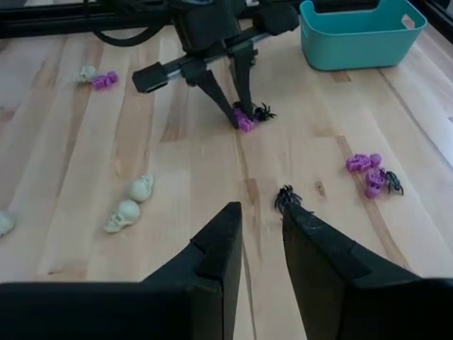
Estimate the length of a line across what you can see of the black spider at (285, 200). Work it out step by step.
Physical size ≈ 2.4 cm
Opposite edges: (275, 209), (294, 193)
Size in pixels = √((294 - 275)² + (209 - 193)²) = 25 px
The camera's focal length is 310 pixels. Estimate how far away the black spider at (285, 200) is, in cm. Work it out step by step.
Distance from the camera = focal length × physical size / size in pixels = 310 × 2.4 / 25 = 29.8 cm
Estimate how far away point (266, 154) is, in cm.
33.1
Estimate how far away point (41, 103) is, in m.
0.396
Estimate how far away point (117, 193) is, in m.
0.304
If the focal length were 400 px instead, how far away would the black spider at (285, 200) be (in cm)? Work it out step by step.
Distance from the camera = focal length × physical size / size in pixels = 400 × 2.4 / 25 = 38.4 cm
